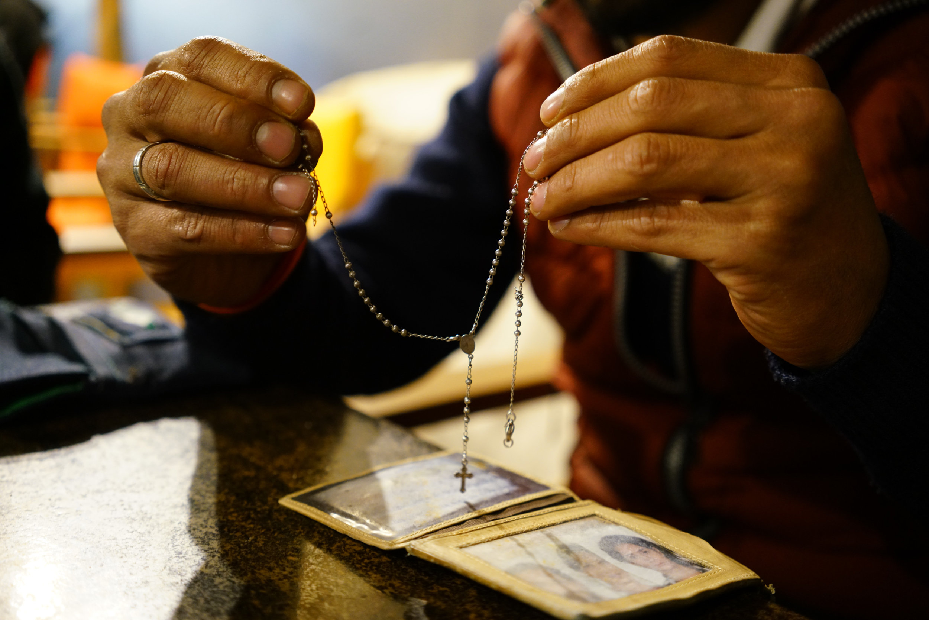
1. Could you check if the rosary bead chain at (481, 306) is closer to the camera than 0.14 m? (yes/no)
No.
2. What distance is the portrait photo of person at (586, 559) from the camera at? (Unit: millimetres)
Somewhere near 275 mm.
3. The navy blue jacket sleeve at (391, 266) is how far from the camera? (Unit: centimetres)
It's 49.9 cm away.
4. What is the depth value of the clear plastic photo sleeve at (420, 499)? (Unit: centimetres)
Roughly 30.8 cm from the viewpoint.
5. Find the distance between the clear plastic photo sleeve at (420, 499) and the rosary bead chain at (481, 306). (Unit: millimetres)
About 69 mm.
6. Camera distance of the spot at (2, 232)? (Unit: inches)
22.6 in or so.
